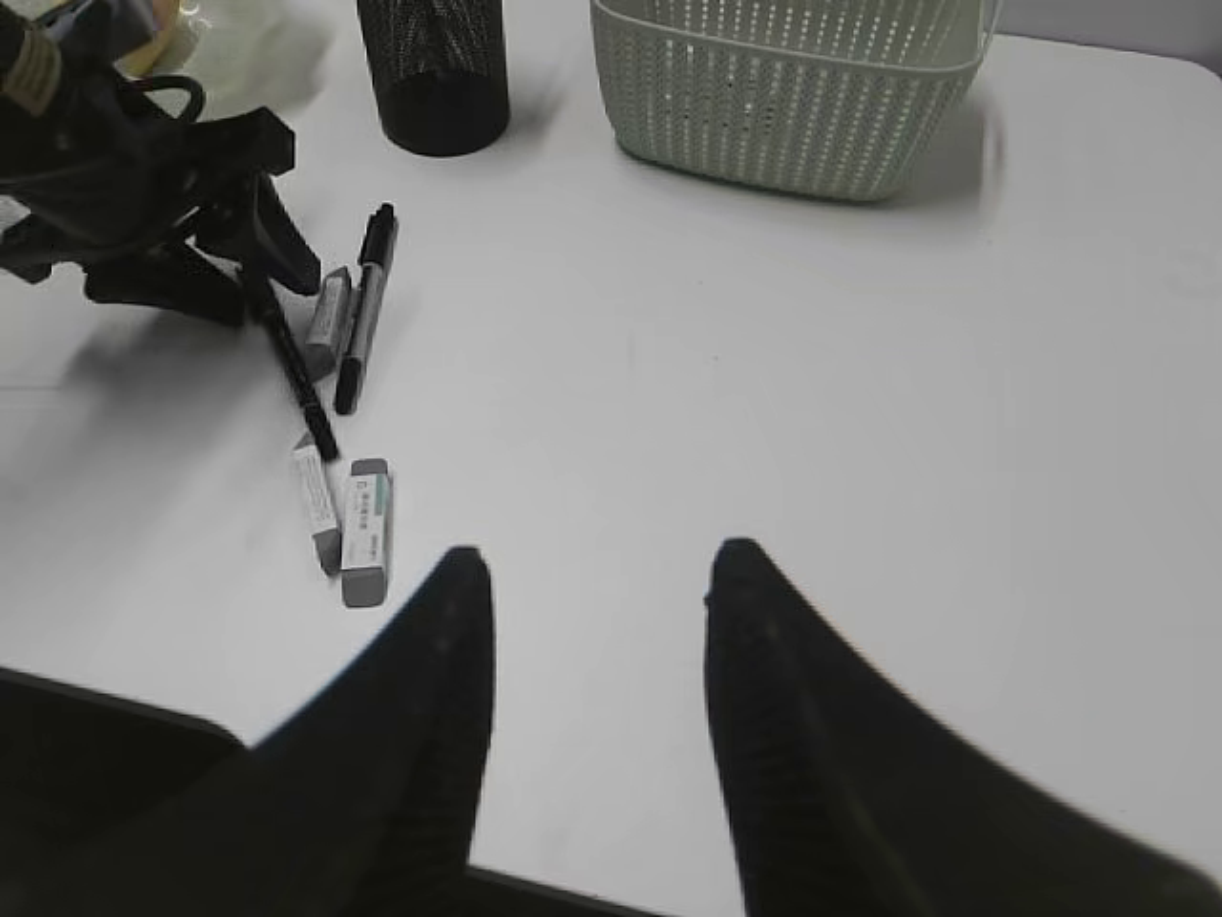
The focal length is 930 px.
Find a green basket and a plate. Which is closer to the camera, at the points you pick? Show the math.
Green basket: at (793, 86), depth ~ 44.3 cm
Plate: at (258, 41), depth ~ 55.5 cm
Depths: 44.3 < 55.5
Closer to the camera: green basket
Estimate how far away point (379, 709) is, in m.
0.081
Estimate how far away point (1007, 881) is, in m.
0.057
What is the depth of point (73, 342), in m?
0.427
